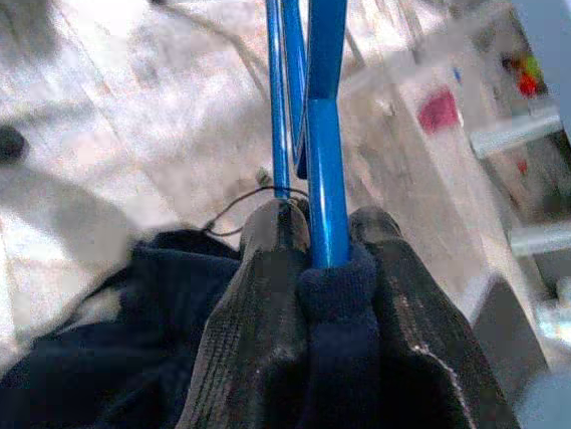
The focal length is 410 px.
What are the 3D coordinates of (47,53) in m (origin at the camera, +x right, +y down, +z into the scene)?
(-0.470, -0.317, 0.797)

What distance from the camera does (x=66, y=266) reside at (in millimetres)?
748

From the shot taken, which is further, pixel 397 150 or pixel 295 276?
pixel 397 150

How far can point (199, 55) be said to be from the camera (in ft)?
3.214

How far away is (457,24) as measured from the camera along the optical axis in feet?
2.721

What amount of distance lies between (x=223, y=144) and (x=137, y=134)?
197 mm

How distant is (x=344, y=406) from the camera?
61mm

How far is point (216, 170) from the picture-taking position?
94.9 cm

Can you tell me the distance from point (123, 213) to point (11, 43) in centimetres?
37.9

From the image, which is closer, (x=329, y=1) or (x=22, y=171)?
(x=329, y=1)

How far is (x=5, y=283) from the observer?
2.282ft

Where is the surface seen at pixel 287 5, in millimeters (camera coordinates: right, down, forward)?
(1, -81, 156)

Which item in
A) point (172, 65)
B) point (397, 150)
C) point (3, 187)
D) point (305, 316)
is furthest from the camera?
point (397, 150)

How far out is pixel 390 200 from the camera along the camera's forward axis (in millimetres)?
1260

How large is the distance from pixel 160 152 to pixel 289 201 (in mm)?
854

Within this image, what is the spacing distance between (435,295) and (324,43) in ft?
0.159

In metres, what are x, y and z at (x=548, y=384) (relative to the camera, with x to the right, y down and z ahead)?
(0.495, 0.319, 0.769)

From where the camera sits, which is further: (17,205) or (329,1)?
(17,205)

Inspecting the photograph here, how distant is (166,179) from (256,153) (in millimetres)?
243

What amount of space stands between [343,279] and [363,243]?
0.014 metres

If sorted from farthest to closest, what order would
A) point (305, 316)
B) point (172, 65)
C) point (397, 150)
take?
point (397, 150), point (172, 65), point (305, 316)

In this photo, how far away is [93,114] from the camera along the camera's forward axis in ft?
2.707

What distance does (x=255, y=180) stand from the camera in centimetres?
100.1
